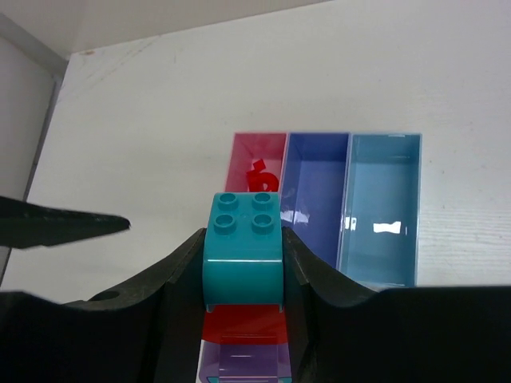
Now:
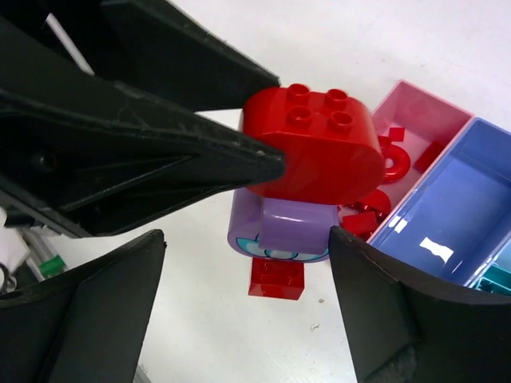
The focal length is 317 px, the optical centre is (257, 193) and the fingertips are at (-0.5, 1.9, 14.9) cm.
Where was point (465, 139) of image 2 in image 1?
[294, 148]
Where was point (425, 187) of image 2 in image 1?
[288, 189]
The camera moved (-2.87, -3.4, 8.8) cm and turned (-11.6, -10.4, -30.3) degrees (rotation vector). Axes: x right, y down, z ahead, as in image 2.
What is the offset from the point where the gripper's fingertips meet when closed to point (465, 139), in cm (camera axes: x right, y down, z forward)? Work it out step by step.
In image 1: (294, 148)
Lens distortion: small
Corrected for the turn = (294, 148) rotated by (11.6, 10.4, 30.3) degrees = (392, 123)
Parallax in x = 392 - 465 = -73 px
Pixels from centre = 392 - 257 = 135 px
Depth = (focal length * move right - pixels from centre * move ahead) / parallax = (317 * (-2.87) - 135 * 8.8) / (-73) = (-909.79 - 1188) / (-73) = -2097.79 / (-73) = 28.7 cm
Right of the camera ~ 19.1 cm
Down from the camera ~ -5.0 cm
Offset = (right, down, depth) - fingertips = (19.1, -5.0, 28.7) - (-0.5, 1.9, 14.9) = (19.6, -6.9, 13.8) cm
Between the fingers? no
